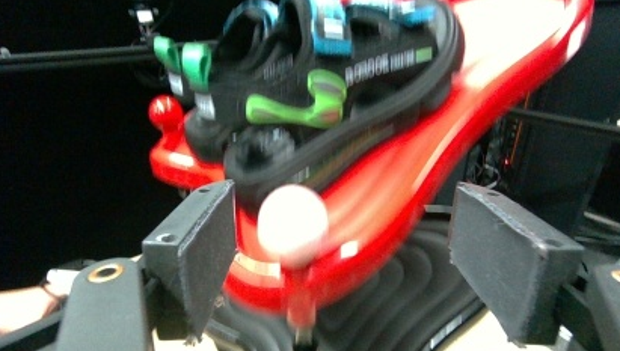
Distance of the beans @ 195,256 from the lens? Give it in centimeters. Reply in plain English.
I can't spot any beans.

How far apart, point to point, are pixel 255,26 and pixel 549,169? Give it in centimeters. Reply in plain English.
The 3D distance between pixel 255,26 and pixel 549,169 comes to 179.2 centimetres.

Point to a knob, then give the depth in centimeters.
291,222, 14.2 centimetres

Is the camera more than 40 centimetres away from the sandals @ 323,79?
no

